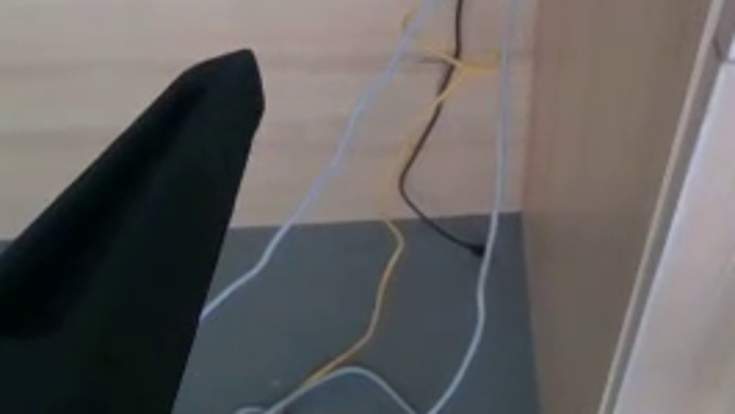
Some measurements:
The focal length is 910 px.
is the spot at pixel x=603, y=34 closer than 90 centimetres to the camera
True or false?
True.
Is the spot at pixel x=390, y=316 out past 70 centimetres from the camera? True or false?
True.
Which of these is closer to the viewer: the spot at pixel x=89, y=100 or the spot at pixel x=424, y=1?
The spot at pixel x=424, y=1.
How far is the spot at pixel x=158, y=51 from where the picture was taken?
104.0 centimetres.
